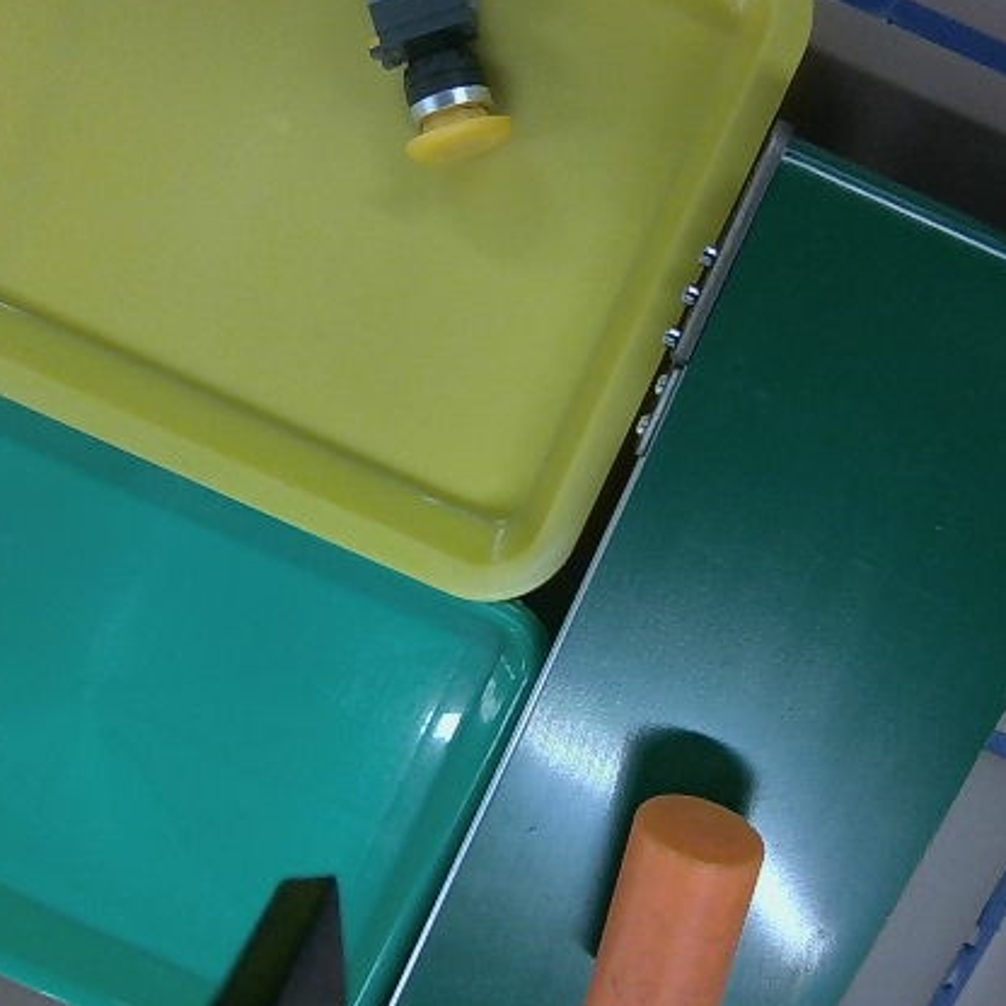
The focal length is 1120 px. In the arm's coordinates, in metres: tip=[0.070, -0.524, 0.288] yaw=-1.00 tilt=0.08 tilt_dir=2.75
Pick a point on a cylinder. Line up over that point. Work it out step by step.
Cylinder: at (692, 854)
Going straight down, the gripper lands at: (671, 556)
Error right in the image ≈ 0.005 m
Error up in the image ≈ -0.099 m
Image right, in the arm's axes = (cos(yaw), sin(yaw)) = (cos(-1.00), sin(-1.00)) = (0.540, -0.841)
Image up, in the arm's axes = (-sin(yaw), cos(yaw)) = (0.841, 0.540)
Move = error right * image right + error up * image up = 0.005 * (0.540, -0.841) + (-0.099) * (0.841, 0.540) = (-0.081, -0.058) m
Goal = tip + move = (0.070, -0.524) + (-0.081, -0.058) = (-0.011, -0.582) m
Length of the move = sqrt((-0.081)^2 + (-0.058)^2) = 0.100 m
Lined up already (within 0.02 m)? 0.100 >= 0.02, so no
